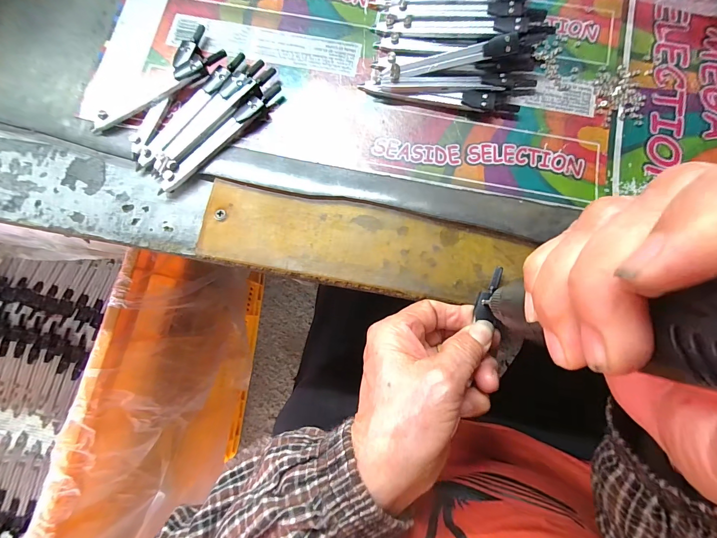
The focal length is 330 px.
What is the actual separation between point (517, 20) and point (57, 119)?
1.149 ft

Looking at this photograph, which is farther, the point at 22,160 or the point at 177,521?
the point at 22,160

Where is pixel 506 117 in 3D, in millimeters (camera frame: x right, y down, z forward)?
(108, -111, 239)

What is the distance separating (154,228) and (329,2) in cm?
22.4

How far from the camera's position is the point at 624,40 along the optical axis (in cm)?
24.9

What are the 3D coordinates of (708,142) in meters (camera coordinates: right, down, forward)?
(0.251, -0.090, 0.234)

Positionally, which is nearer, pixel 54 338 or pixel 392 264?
pixel 392 264

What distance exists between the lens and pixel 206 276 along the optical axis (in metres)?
0.485

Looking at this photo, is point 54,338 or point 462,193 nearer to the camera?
point 462,193

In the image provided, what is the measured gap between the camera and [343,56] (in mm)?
254

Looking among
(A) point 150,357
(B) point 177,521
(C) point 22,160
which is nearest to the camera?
(B) point 177,521

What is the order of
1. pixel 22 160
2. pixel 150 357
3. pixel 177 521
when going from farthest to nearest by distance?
pixel 150 357, pixel 22 160, pixel 177 521

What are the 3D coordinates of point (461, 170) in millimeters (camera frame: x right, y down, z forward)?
(73, -70, 232)

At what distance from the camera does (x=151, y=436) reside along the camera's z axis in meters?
0.405

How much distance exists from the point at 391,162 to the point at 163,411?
40.2 centimetres

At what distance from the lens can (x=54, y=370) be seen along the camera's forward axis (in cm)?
48.0

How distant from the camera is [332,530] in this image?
0.497ft

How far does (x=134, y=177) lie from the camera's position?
0.244m

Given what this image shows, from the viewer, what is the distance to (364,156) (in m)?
0.239

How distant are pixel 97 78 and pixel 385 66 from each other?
225 mm

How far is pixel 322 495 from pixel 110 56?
0.345 metres

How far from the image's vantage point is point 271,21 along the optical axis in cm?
26.0

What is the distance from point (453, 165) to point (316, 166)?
9.8 centimetres
